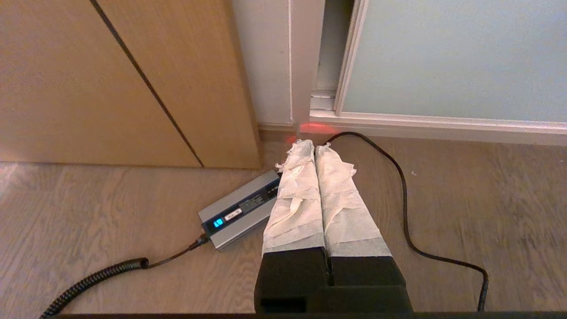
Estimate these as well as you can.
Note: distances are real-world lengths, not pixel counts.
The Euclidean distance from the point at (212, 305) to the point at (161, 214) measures 27 cm.
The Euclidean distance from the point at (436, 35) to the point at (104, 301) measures 92 cm.
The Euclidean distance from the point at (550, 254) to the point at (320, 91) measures 70 cm.
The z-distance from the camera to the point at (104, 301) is 67 cm.
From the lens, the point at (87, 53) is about 43 cm away.
